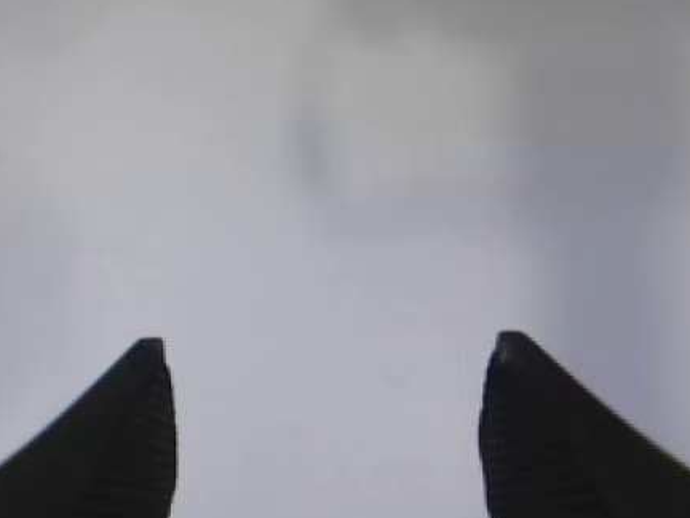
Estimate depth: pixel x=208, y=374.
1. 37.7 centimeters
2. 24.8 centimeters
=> 1
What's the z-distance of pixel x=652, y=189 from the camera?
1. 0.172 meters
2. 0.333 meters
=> 2
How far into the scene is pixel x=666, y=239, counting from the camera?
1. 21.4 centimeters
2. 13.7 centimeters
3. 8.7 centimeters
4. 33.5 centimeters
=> 4
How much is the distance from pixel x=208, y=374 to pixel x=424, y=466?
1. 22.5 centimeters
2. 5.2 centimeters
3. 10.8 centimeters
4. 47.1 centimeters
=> 3
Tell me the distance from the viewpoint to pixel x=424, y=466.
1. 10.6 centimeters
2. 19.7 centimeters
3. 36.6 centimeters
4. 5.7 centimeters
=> 3
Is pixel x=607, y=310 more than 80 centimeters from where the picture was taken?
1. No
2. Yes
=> 1
